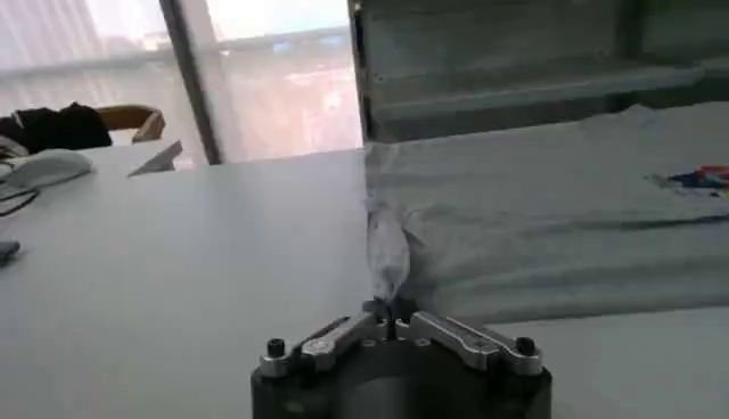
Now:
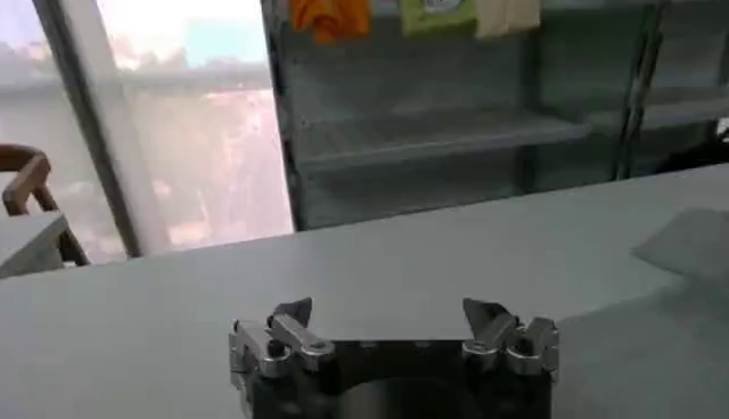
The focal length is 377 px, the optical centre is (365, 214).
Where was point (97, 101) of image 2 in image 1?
[200, 66]
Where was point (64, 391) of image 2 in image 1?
[189, 231]
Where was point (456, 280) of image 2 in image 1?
[521, 175]
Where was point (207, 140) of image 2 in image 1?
[292, 100]
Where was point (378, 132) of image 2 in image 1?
[456, 84]
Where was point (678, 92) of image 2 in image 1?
out of view
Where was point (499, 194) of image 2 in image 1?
hidden
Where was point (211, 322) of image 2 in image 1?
[297, 198]
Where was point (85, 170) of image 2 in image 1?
[190, 129]
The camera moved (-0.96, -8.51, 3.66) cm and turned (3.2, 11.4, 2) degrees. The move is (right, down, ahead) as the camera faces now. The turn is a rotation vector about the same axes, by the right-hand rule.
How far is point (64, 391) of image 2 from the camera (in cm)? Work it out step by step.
Same point in image 1: (189, 231)
Lens distortion: small
Corrected for the turn = (189, 231) rotated by (-3.2, -11.4, -2) degrees = (87, 264)
Parallax in y = 264 - 391 = -127 px
Pixels from centre = 264 - 214 = 50 px
Depth = (focal length · move down - pixels from centre · move ahead) / parallax = (377 · (-8.51) - 50 · 3.66) / (-127) = (-3208.27 - 183) / (-127) = -3391.27 / (-127) = 26.7 cm
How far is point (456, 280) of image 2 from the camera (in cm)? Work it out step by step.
Same point in image 1: (521, 175)
Lens distortion: small
Corrected for the turn = (521, 175) rotated by (-3.2, -11.4, -2) degrees = (437, 194)
Parallax in y = 194 - 280 = -86 px
Pixels from centre = 194 - 214 = -20 px
Depth = (focal length · move down - pixels from centre · move ahead) / parallax = (377 · (-8.51) - (-20) · 3.66) / (-86) = (-3208.27 - (-73.2)) / (-86) = -3135.07 / (-86) = 36.5 cm
